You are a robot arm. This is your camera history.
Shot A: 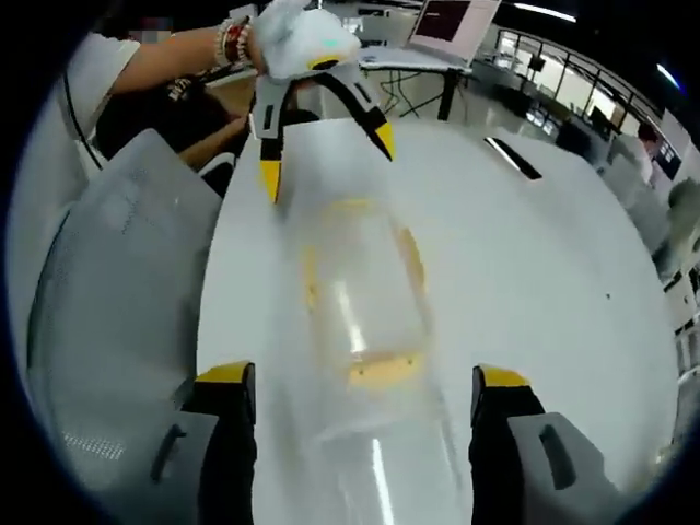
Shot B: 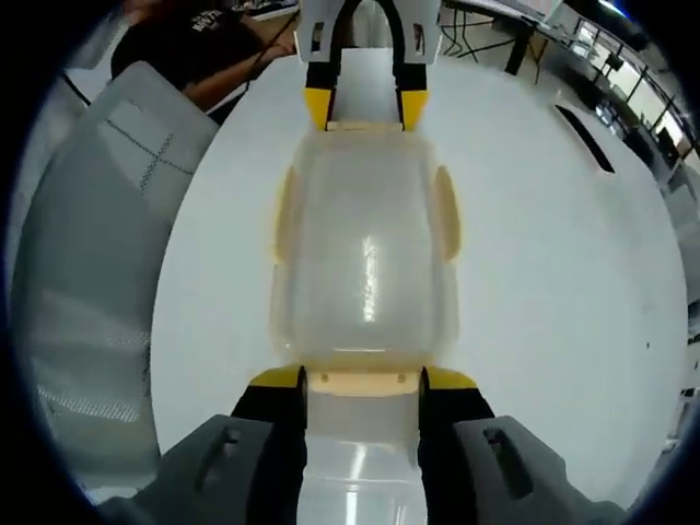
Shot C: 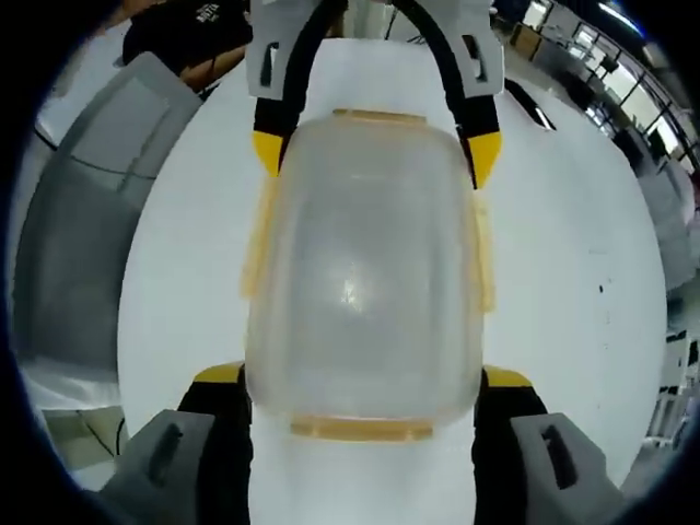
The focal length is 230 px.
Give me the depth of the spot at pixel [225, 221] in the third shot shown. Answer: about 18.4 centimetres
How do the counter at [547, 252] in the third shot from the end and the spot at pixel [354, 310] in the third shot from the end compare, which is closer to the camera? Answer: the spot at pixel [354, 310] in the third shot from the end
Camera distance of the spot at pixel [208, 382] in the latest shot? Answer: about 7.2 centimetres
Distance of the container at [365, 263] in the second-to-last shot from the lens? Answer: about 13.2 centimetres
